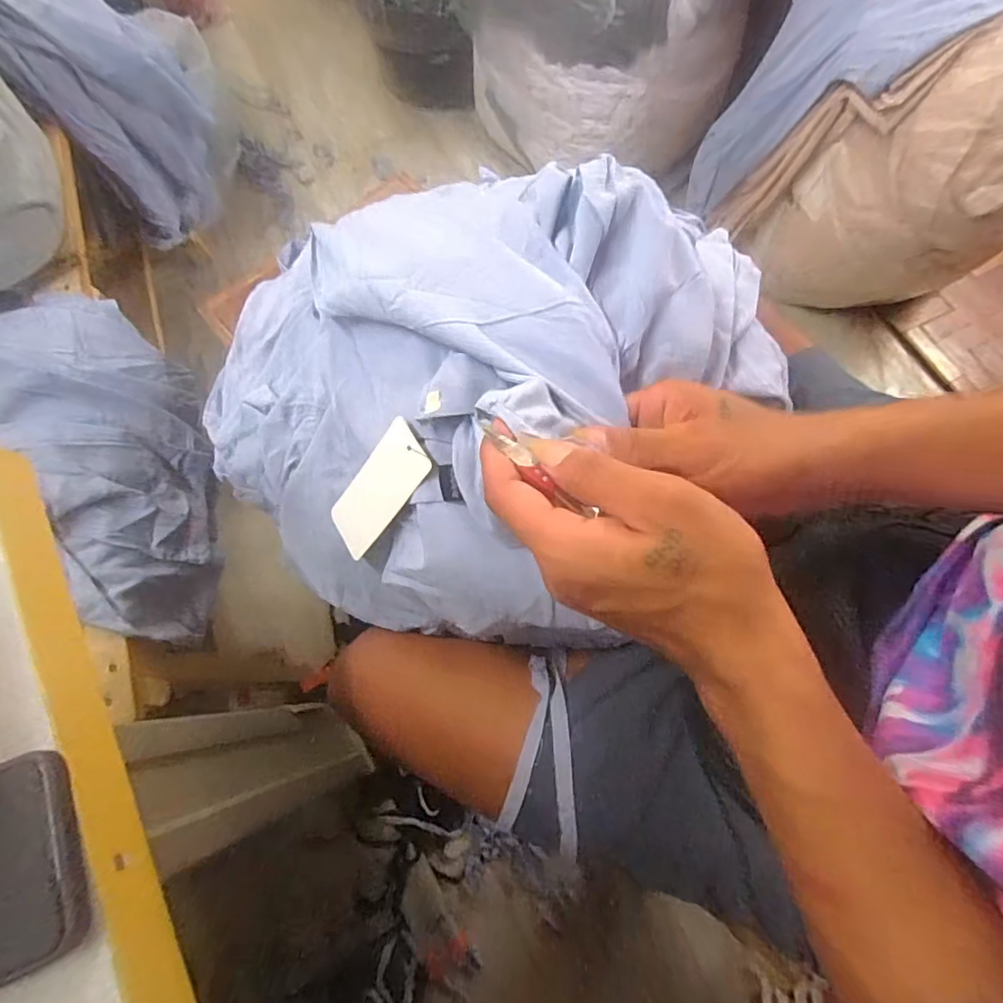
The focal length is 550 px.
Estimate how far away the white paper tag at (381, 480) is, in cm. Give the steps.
Opposite edges: (417, 438), (341, 540)
Actual size ≈ 9.3 cm
Size in pixels = √((417 - 341)² + (540 - 438)²) = 127 px
Depth = focal length · actual size / size in pixels = 550 · 9.3 / 127 = 40.3 cm
